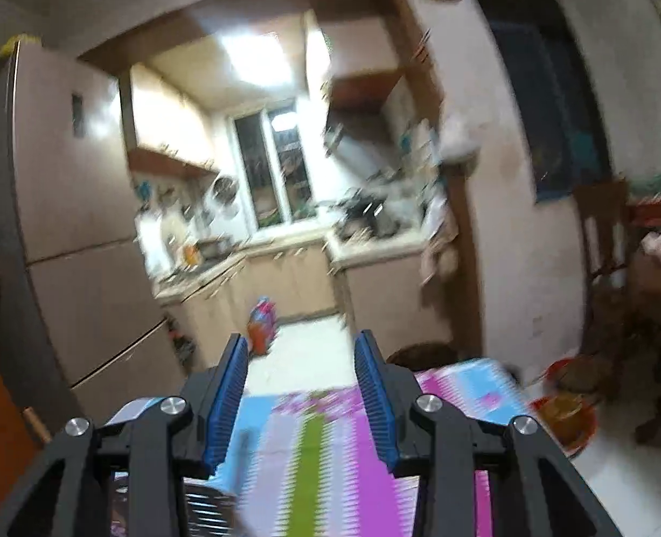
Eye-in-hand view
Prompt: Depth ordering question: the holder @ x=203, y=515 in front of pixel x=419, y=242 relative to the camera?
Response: yes

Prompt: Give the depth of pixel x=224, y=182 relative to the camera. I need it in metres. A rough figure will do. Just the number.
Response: 3.31

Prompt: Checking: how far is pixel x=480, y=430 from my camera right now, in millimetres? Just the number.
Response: 69

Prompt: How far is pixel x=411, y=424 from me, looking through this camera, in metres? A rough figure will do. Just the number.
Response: 0.07

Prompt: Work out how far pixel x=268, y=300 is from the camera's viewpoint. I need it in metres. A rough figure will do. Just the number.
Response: 3.03

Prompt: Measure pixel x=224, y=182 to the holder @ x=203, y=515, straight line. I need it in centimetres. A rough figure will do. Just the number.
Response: 347

